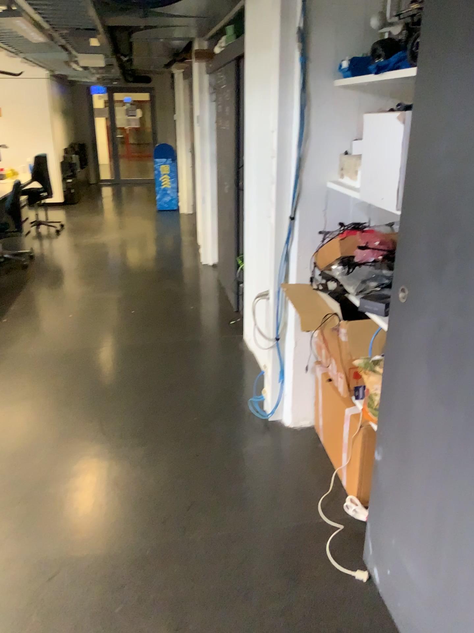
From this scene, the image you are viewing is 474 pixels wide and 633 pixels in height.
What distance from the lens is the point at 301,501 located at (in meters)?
2.21

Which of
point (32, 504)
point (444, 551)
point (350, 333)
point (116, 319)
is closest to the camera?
point (444, 551)

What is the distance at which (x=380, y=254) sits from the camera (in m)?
2.13

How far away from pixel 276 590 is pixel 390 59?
6.00 ft

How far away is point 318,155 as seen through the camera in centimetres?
229

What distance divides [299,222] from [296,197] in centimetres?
11

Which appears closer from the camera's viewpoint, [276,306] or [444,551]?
[444,551]

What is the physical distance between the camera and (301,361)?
2.63 m

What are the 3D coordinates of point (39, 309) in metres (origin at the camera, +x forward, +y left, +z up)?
(4.38, 1.64, 0.00)

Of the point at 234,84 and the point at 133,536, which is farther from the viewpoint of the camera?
the point at 234,84

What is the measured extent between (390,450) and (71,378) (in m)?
2.22

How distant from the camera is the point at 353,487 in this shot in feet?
6.98

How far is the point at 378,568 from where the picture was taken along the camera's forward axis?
5.72 ft

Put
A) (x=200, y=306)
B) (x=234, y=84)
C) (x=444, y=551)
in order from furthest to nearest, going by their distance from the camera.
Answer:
(x=200, y=306)
(x=234, y=84)
(x=444, y=551)

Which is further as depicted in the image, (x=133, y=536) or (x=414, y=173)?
(x=133, y=536)

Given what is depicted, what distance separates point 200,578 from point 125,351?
6.63ft

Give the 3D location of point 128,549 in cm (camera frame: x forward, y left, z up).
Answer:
(198, 41, -90)

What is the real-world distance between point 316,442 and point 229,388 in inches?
27.5

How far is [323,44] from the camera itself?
7.09 ft

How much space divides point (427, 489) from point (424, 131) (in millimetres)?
930

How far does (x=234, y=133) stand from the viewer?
3816 millimetres

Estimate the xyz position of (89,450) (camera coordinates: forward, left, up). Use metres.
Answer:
(2.57, 0.72, -0.69)

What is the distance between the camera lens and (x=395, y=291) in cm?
162
